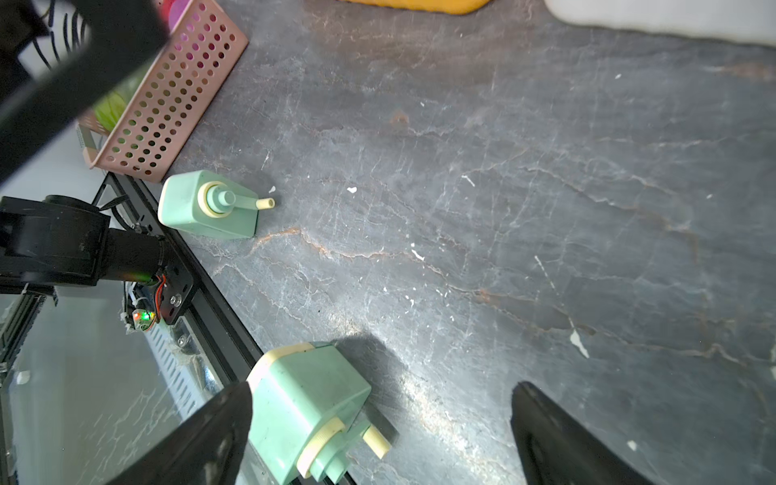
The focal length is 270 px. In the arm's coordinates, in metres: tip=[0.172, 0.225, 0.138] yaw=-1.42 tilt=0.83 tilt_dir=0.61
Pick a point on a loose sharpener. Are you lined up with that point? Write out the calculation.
Loose sharpener: pixel (306, 408)
Spot straight below the gripper: (455, 354)
Error right in the image ≈ -0.078 m
Error up in the image ≈ -0.027 m
Image right, in the arm's axes = (cos(yaw), sin(yaw)) = (cos(-1.42), sin(-1.42)) = (0.150, -0.989)
Image up, in the arm's axes = (-sin(yaw), cos(yaw)) = (0.989, 0.150)
Move = error right × image right + error up × image up = -0.078 × (0.150, -0.989) + (-0.027) × (0.989, 0.150) = (-0.038, 0.073) m
New position = tip + move = (0.172, 0.225) + (-0.038, 0.073) = (0.134, 0.298) m
Length of the move = √((-0.038)² + 0.073²) = 0.082 m
Lined up (within 0.02 m)? 0.082 ≥ 0.02, so no
